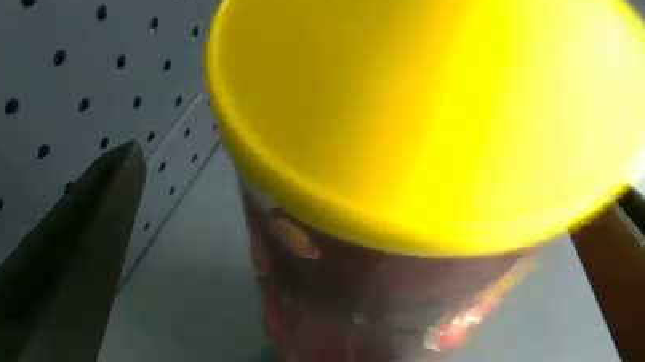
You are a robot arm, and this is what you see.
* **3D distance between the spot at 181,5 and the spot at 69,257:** 184 millimeters
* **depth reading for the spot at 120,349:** 262 millimeters
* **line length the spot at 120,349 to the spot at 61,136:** 119 millimeters
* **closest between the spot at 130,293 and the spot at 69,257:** The spot at 69,257
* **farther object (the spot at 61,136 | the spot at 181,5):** The spot at 181,5
